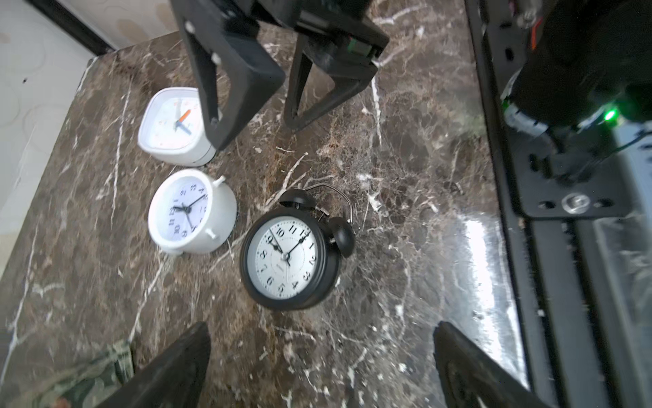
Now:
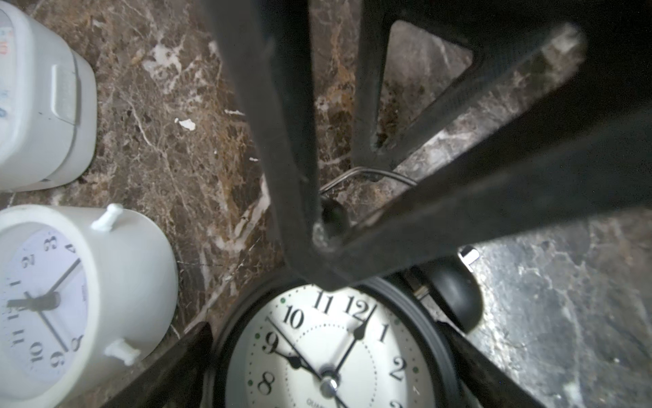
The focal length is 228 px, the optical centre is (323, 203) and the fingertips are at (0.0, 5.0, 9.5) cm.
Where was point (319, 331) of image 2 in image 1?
[288, 239]
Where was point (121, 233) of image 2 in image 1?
[221, 189]
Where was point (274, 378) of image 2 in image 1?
[267, 253]
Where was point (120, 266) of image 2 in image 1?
[218, 201]
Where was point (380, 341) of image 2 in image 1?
[309, 248]
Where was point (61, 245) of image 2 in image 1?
[197, 189]
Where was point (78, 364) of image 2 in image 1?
[195, 232]
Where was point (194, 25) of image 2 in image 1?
[272, 106]
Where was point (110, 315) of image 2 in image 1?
[210, 218]
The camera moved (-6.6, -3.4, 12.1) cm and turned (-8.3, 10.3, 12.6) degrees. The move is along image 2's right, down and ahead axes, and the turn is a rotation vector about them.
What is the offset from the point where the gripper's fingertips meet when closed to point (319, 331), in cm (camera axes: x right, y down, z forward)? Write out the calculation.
Match in image 1: (288, 239)
Lens distortion: small
With the camera's turn undone = (288, 239) rotated by (8.3, -10.3, -12.6) degrees = (251, 218)
Disparity in y = 218 − 331 = -113 px
Pixels from centre = 218 − 203 = 15 px
Depth = (focal length × move down − pixels from centre × move ahead) ÷ disparity = (228 × (-3.4) − 15 × 12.1) ÷ (-113) = (-775.2 − 181.5) ÷ (-113) = -956.7 ÷ (-113) = 8.5 cm
Right of the camera ≈ -0.1 cm
Down from the camera ≈ 4.4 cm
From the fingertips = (right, down, depth) − fingertips = (-0.1, 4.4, 8.5) − (0.0, 5.0, 9.5) = (-0.1, -0.6, -1.0) cm
Would the fingertips close on that exact spot? maybe
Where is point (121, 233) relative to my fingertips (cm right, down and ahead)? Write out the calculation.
Match in image 1: (221, 189)
Lens distortion: small
With the camera's turn undone = (221, 189) rotated by (8.3, -10.3, -12.6) degrees = (161, 183)
Disparity in y = 183 − 233 = -50 px
Pixels from centre = 183 − 203 = -20 px
Depth = (focal length × move down − pixels from centre × move ahead) ÷ disparity = (228 × (-3.4) − (-20) × 12.1) ÷ (-50) = (-775.2 − (-242)) ÷ (-50) = -533.2 ÷ (-50) = 10.7 cm
Right of the camera = (x − centre x) × depth ÷ focal length = (121 − 323) × 10.7 ÷ 228 = -9.5 cm
Down from the camera = (y − centre y) × depth ÷ focal length = (233 − 203) × 10.7 ÷ 228 = 1.4 cm
From the fingertips = (right, down, depth) − fingertips = (-9.5, 1.4, 10.7) − (0.0, 5.0, 9.5) = (-9.5, -3.6, 1.2) cm
Would the fingertips close on that exact spot? no
